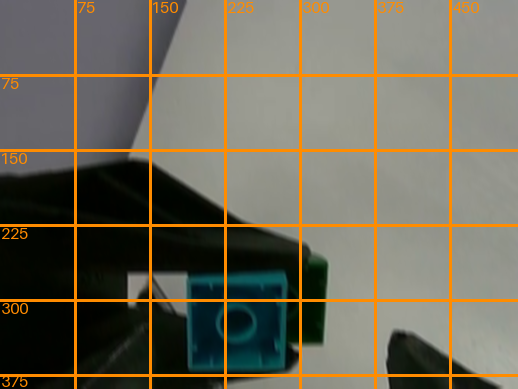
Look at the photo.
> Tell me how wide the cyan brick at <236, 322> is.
That'd be about 3.1 centimetres.
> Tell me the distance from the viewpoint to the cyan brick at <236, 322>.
It's roughly 18.8 centimetres from the lens.
